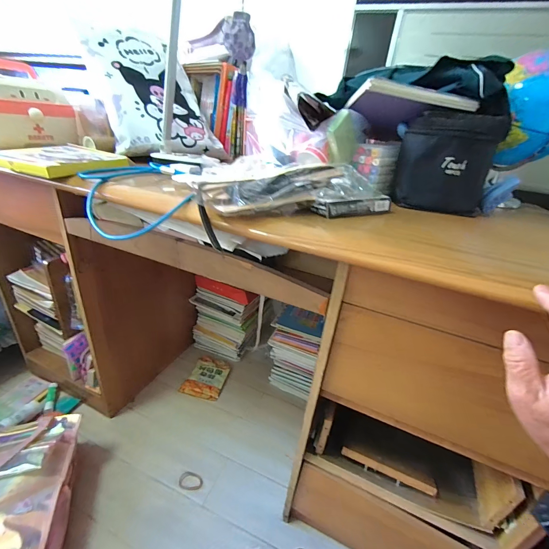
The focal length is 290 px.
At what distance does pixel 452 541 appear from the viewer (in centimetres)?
53.1

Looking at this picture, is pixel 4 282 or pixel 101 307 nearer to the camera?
pixel 101 307

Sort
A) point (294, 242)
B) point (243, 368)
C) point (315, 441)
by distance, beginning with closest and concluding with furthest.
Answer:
point (294, 242) → point (315, 441) → point (243, 368)

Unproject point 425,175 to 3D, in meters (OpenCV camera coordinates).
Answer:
(0.278, -0.183, 0.528)

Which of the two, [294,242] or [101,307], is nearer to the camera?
[294,242]

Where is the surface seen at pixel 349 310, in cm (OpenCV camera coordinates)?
(11.2, 5.4, 42.6)

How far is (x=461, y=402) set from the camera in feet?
1.349

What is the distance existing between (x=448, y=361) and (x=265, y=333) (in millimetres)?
825

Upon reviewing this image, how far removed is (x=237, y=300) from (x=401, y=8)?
0.985 metres

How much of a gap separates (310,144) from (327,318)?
0.340 metres

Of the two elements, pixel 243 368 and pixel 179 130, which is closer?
pixel 179 130

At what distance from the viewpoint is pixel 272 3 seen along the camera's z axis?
0.826m

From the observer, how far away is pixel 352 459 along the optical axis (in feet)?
1.960

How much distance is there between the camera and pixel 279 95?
60.3 centimetres

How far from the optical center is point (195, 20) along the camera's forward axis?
91.3 cm

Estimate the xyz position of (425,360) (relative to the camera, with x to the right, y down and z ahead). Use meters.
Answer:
(0.220, 0.125, 0.417)

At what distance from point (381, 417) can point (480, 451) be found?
13.7 centimetres

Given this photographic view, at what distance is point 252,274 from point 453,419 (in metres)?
0.375

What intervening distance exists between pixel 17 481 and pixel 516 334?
91.5 cm

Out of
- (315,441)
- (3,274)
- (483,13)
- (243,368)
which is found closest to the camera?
(315,441)

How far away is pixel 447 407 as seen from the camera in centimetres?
42.7

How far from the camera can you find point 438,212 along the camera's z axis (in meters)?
0.541

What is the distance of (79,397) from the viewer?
3.098 ft
